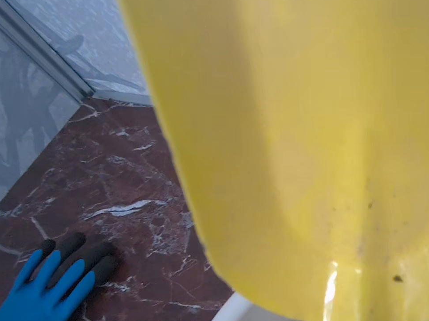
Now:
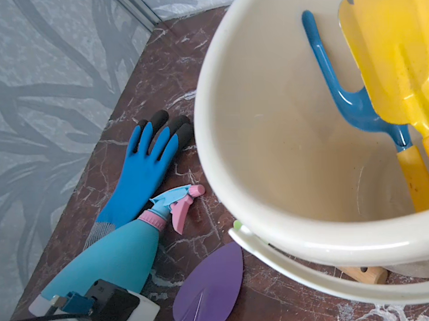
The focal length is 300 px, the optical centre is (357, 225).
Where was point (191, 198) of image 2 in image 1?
out of view
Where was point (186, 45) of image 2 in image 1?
[123, 142]
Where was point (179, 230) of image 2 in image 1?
out of view
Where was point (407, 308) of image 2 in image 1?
out of view
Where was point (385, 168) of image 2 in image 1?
out of view
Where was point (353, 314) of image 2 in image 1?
out of view
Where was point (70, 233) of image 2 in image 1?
out of view
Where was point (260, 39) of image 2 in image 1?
out of view
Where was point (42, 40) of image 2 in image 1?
out of view
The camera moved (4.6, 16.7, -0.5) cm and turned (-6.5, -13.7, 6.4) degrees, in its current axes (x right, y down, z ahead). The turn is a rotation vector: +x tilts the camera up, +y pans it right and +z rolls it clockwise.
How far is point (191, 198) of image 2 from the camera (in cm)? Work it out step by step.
In image 1: out of view, so can't triangulate
Depth by eye ≈ 41.1 cm
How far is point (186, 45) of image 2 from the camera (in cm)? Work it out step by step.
In image 1: (123, 142)
Lens distortion: small, but non-square pixels can throw off triangulation
Depth by eye ≈ 57.1 cm
